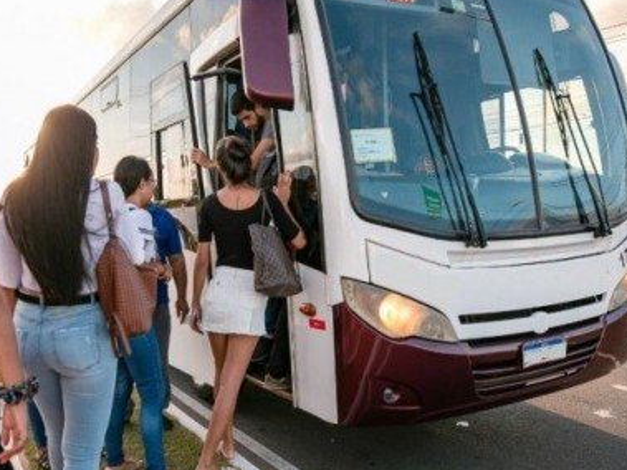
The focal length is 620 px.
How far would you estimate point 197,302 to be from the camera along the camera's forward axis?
4.26m

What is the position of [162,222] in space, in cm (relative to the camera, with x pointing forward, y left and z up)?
(439, 108, 9)

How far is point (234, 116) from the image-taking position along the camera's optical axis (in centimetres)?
487

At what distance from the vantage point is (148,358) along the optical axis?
3.73 metres

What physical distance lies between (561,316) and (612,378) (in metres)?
3.42

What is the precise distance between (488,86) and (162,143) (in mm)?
3194

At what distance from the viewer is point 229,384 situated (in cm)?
395

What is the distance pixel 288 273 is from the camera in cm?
375

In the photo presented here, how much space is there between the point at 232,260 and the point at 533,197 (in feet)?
6.38

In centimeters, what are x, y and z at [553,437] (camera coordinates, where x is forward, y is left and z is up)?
(504, -186, -160)

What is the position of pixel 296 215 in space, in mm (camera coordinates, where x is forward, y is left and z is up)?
(4001, 117, 114)

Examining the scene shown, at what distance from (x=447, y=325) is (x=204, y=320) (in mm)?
1515

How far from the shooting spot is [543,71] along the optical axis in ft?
15.2

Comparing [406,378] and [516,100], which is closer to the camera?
[406,378]

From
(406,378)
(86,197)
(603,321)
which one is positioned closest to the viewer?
(86,197)

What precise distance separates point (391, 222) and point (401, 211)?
4.6 inches

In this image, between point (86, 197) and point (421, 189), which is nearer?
point (86, 197)

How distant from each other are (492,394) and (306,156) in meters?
1.82

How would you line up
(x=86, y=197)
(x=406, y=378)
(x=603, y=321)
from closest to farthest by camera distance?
(x=86, y=197)
(x=406, y=378)
(x=603, y=321)

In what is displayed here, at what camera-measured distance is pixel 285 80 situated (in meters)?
3.78

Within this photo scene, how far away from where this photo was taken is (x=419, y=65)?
4.13 metres

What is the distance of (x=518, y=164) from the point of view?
4.27 m

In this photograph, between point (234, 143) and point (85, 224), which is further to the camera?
point (234, 143)
